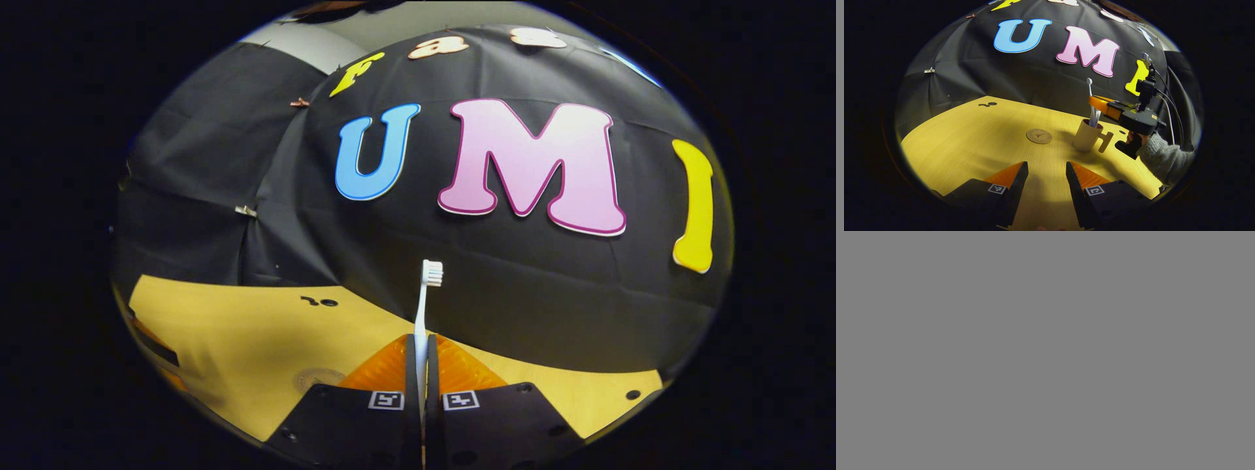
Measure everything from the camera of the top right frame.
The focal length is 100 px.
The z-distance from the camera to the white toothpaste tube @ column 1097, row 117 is 31.5 cm.
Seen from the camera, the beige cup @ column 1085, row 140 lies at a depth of 32.0 cm.
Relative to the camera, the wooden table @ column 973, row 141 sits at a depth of 23.4 cm.
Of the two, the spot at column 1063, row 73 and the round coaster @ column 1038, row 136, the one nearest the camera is the round coaster @ column 1038, row 136.
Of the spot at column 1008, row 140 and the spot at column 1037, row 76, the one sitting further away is the spot at column 1037, row 76.
